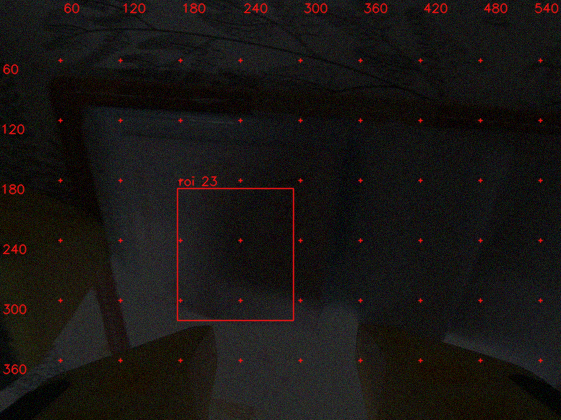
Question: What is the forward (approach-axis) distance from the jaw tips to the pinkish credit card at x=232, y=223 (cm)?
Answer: 0.8 centimetres

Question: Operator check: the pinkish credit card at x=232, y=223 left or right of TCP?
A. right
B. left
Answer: B.

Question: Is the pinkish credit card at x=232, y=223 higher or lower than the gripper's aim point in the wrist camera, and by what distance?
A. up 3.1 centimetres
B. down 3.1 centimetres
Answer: A.

